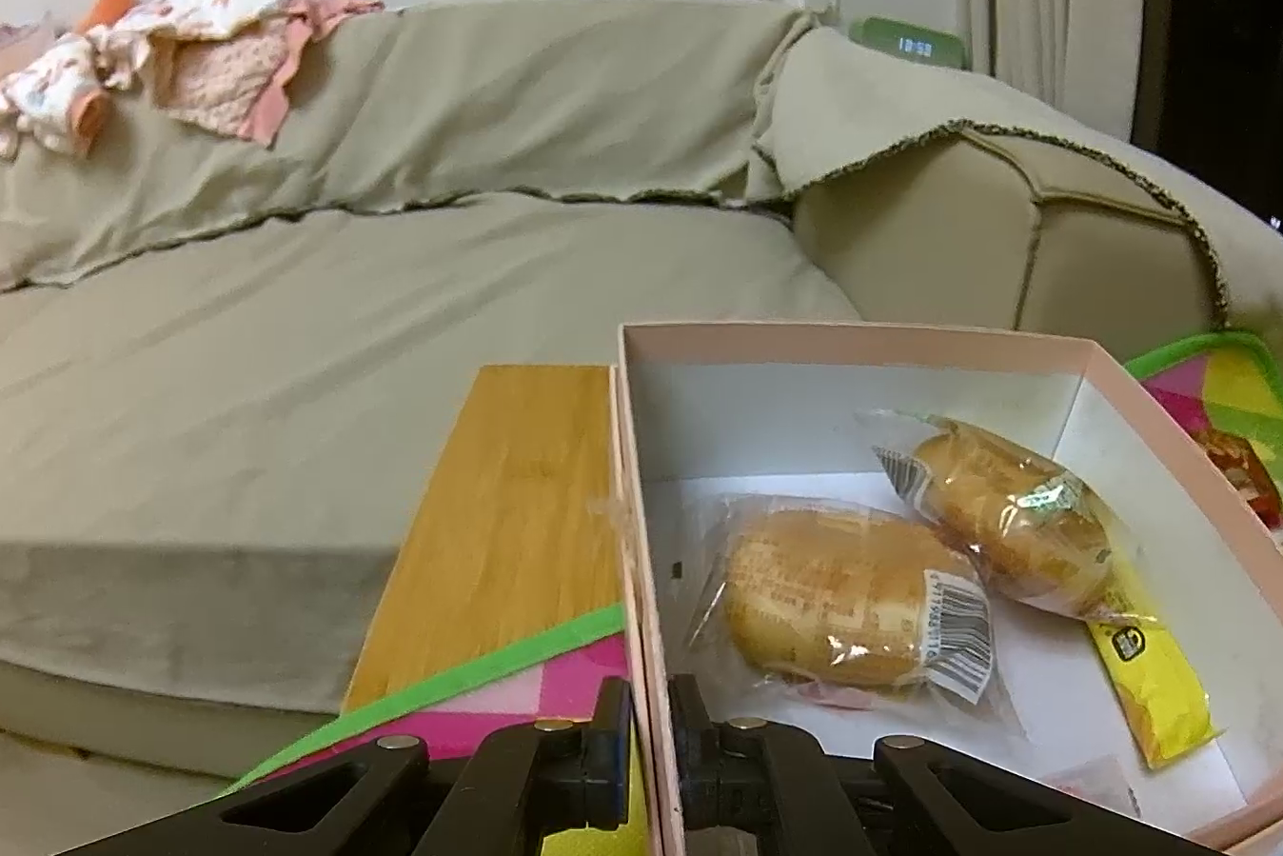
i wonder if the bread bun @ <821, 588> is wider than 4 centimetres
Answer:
Yes
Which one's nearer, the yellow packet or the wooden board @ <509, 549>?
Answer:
The yellow packet
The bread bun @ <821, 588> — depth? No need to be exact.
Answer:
18 centimetres
